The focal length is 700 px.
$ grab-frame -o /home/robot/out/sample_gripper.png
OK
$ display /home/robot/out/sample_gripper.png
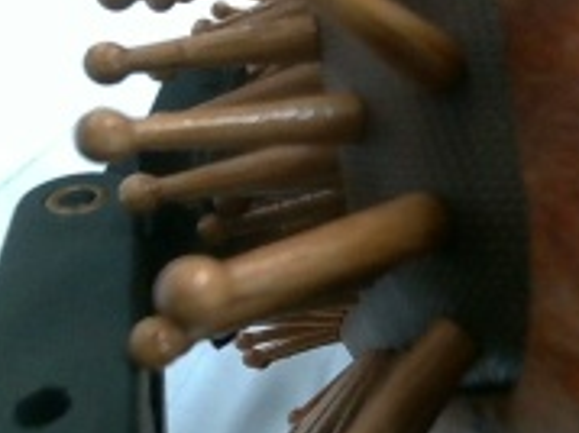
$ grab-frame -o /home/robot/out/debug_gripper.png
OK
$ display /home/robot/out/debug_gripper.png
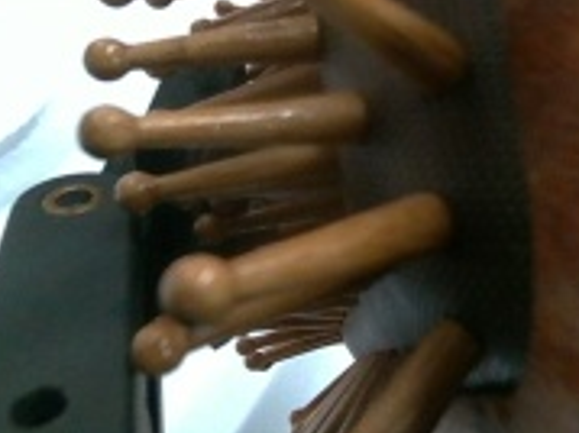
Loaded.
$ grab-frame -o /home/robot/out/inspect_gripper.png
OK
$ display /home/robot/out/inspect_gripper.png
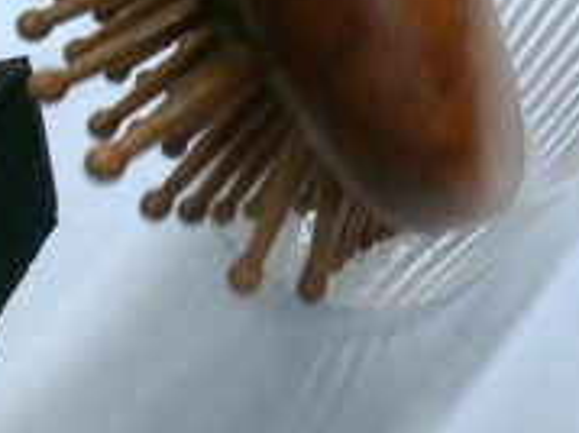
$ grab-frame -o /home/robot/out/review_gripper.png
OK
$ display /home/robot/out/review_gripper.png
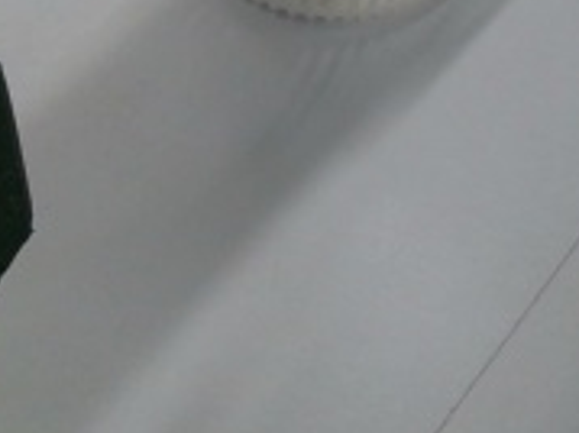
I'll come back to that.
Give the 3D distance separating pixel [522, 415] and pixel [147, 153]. I'd say 135 mm.
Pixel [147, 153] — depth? 221 mm.
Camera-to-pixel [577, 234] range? Maybe 224 mm.
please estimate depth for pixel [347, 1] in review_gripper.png Estimated at 237 mm.
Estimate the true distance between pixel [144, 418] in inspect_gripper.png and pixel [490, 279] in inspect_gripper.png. approx 119 mm
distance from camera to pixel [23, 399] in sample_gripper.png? Roughly 63 mm.
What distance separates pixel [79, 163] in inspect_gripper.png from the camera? The camera is 231 mm from pixel [79, 163] in inspect_gripper.png.
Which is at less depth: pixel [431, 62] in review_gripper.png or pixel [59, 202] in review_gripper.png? Pixel [59, 202] in review_gripper.png is closer.
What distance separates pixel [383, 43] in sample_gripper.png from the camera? Maybe 65 mm.
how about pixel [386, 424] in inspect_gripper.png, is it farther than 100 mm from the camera yes
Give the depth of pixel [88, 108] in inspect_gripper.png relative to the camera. The depth is 241 mm.
